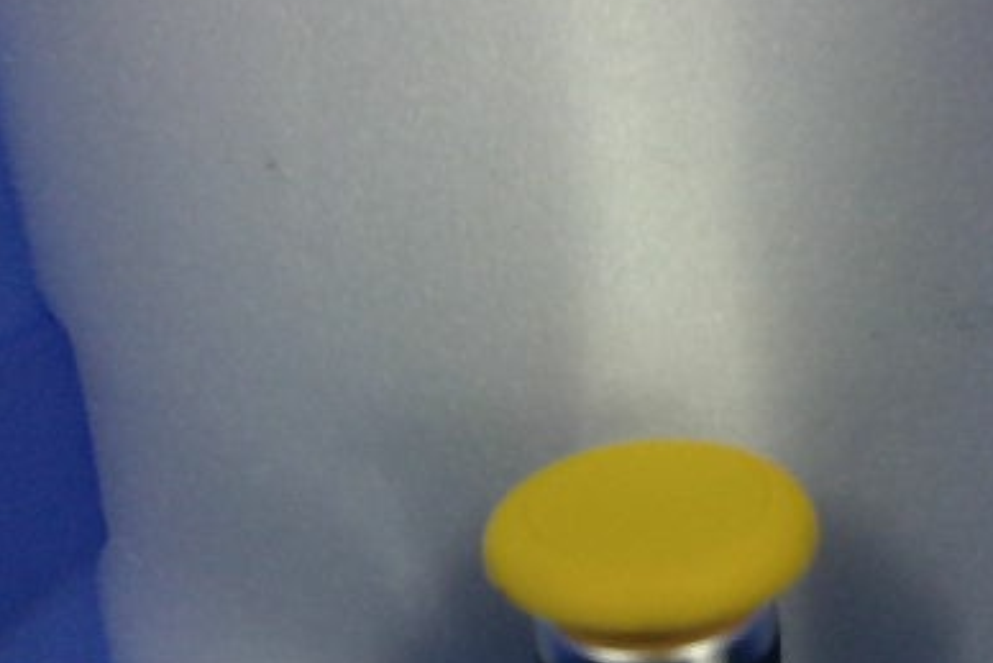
Sweeping a sheet leftward across the whole view, which ends up covered last: the white foam at (873,111) or the yellow button at (635,541)? Return JSON.
Answer: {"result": "the yellow button"}
Suppose a robot drags the white foam at (873,111) a little to the left. Relative to the image, is that away from the centre or toward the centre? Return JSON.
Answer: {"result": "toward the centre"}
